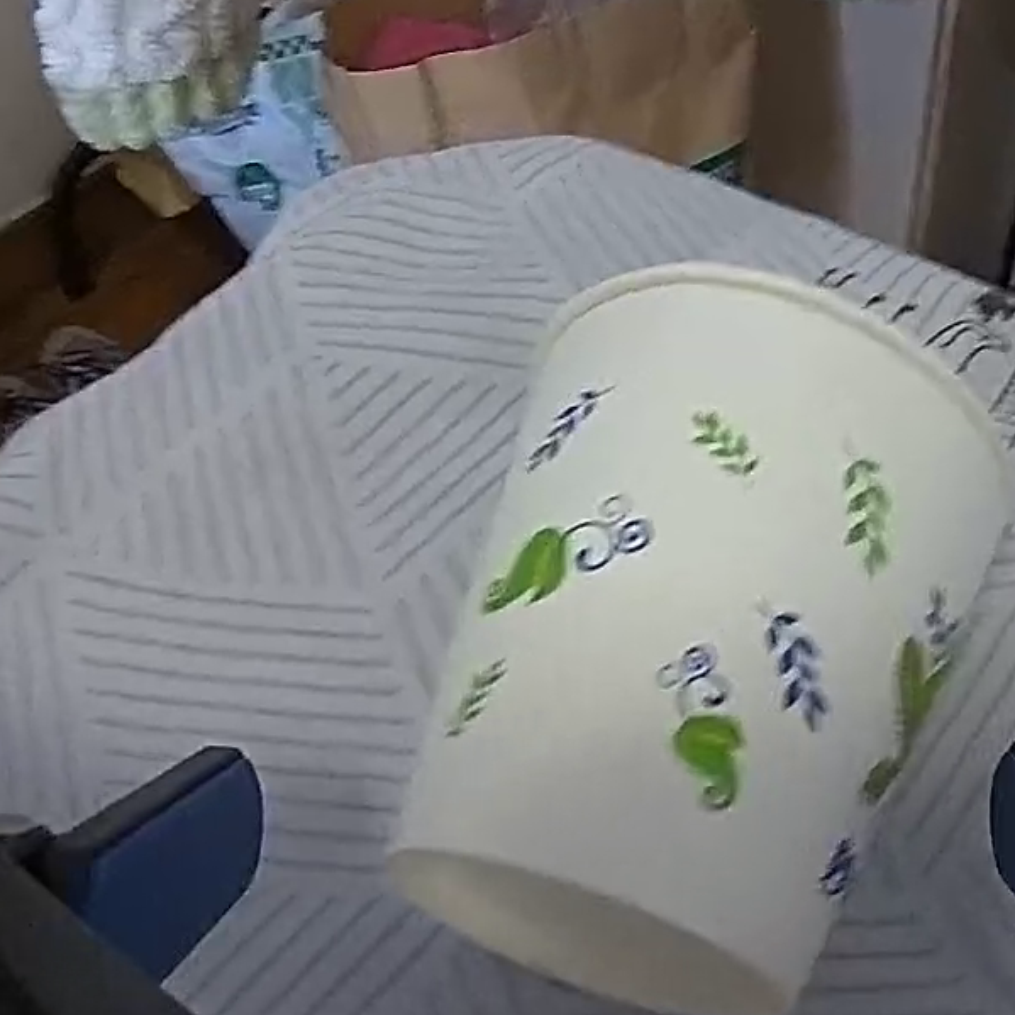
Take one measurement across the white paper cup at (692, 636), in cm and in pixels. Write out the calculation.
True size: about 5.7 cm
Opposite edges: (483, 556), (921, 723)
Apparent size = sqrt((921 - 483)^2 + (723 - 556)^2) = 469 px
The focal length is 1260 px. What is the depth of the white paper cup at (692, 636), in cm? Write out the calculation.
Distance = focal length * true size / apparent size = 1260 * 5.7 / 469 = 15.3 cm
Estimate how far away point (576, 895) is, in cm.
12.6
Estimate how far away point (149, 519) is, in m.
0.21
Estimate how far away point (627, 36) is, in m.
0.84
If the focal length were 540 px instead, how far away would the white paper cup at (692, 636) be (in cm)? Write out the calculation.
Distance = focal length * true size / apparent size = 540 * 5.7 / 469 = 6.6 cm
